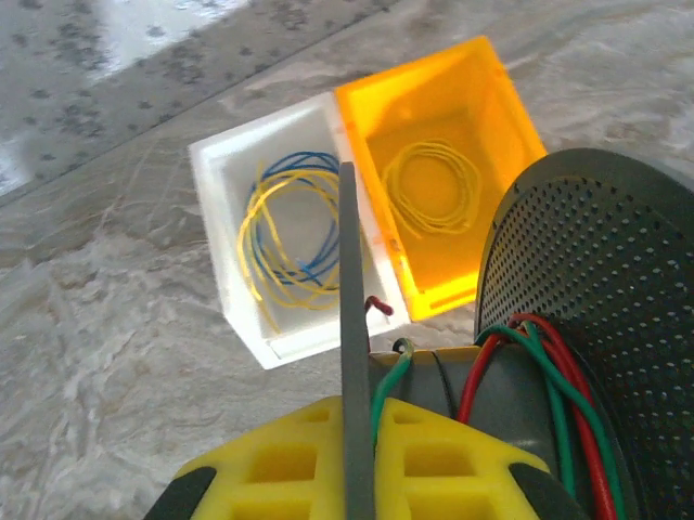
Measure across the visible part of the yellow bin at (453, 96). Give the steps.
True size ≈ 12.2 cm
Opposite edges: (373, 205), (543, 145)
Size in pixels = √((543 - 373)² + (205 - 145)²) = 180 px
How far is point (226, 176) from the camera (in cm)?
35.0
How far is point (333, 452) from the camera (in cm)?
6.7
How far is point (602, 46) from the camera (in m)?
0.376
